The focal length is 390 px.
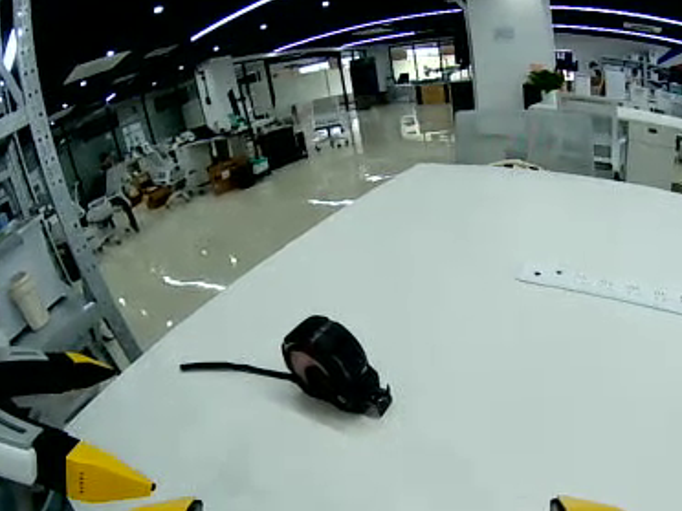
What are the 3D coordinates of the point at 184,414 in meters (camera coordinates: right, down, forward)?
(-0.188, 0.177, 0.400)

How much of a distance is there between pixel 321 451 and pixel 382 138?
567.0 cm

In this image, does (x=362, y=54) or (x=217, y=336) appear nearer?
(x=217, y=336)

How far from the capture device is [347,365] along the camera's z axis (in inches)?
13.21

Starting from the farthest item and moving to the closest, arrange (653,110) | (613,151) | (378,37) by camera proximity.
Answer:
(378,37) → (653,110) → (613,151)

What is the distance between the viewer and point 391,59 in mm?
5786

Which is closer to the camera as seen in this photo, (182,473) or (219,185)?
(182,473)

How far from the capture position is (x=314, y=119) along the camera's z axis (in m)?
5.871

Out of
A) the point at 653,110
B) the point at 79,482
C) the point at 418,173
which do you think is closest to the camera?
the point at 79,482

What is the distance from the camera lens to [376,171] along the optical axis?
431.8cm

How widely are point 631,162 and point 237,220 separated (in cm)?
347.7

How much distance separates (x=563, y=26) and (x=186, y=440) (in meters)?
7.092

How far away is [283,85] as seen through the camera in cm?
587.8

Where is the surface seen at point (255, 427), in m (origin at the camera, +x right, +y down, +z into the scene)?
(-0.091, 0.173, 0.363)

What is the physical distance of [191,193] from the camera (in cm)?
514.2

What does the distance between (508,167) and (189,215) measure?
3967 millimetres

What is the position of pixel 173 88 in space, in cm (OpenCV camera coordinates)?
(-302.9, -308.1, 607.4)

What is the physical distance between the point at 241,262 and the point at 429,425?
2.592m

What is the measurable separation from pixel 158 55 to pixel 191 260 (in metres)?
4.441

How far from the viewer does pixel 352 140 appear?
571.3 centimetres

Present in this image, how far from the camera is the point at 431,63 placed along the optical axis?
5619mm

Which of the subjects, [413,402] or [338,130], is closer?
[413,402]

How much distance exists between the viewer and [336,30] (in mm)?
5740
